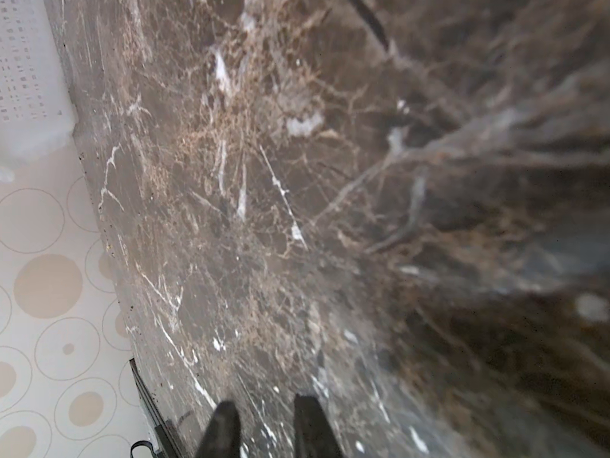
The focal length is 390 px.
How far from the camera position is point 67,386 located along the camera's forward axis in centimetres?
67.0

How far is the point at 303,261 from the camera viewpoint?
0.12 m

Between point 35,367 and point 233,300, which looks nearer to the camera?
point 233,300

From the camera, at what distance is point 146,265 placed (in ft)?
1.12

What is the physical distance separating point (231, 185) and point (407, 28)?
0.307 feet

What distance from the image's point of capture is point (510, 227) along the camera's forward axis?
0.07 m

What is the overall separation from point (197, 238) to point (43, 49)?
40.9 centimetres

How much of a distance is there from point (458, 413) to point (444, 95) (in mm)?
62

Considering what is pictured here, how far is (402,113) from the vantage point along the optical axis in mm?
77

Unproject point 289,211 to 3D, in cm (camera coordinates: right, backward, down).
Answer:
(-0.5, -11.9, -0.5)

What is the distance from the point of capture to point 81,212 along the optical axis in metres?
0.66

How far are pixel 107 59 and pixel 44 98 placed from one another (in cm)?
24.7

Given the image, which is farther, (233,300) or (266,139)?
(233,300)

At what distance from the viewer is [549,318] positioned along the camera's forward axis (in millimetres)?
67

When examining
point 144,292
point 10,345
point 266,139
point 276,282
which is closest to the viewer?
point 266,139

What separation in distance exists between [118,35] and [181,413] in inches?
12.98

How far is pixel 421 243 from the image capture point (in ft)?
0.27

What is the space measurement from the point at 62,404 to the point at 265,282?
2.367ft

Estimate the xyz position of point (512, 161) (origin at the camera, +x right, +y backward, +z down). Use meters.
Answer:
(0.032, -0.063, -0.010)

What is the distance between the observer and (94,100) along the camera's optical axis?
34.0 cm

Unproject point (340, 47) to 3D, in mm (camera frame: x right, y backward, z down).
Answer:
(7, -84, -37)

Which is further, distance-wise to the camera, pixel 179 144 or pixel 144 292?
pixel 144 292

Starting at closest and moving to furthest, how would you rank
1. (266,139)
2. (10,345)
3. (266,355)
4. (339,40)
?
(339,40)
(266,139)
(266,355)
(10,345)
